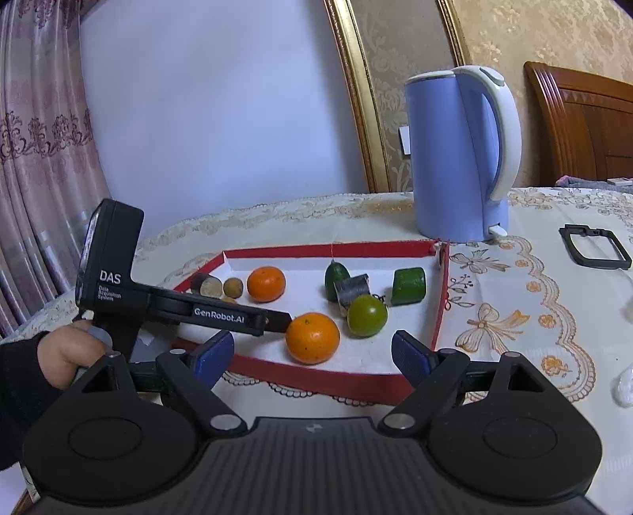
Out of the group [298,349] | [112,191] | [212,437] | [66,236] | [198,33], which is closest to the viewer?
[212,437]

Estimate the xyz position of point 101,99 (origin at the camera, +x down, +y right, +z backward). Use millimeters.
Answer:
(-830, -1069, -1030)

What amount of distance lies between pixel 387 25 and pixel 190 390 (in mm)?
1018

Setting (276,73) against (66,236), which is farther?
(66,236)

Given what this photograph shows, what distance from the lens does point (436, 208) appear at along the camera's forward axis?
37.3 cm

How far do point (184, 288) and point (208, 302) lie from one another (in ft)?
0.671

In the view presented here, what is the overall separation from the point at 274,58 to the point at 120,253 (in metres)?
1.004

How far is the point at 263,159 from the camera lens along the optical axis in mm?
1043

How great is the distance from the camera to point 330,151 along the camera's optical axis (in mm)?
985

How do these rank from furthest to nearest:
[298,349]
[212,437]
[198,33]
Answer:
[198,33], [298,349], [212,437]

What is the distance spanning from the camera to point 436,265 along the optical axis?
1.023 ft

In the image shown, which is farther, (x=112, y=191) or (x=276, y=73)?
(x=112, y=191)

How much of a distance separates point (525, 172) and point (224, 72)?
116.1 cm

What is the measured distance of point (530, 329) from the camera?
0.198m

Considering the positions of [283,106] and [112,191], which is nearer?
[283,106]

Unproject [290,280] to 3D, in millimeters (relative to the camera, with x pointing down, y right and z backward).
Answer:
(20, -29, -377)

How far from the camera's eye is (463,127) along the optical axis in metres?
0.305

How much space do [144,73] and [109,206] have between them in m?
1.278

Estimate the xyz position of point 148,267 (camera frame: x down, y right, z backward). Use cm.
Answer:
(0.7, -36.7, -58.9)

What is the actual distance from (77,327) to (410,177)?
925mm

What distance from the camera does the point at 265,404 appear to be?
20.8 cm

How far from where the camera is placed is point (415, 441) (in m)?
0.049

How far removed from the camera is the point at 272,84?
91.2 cm
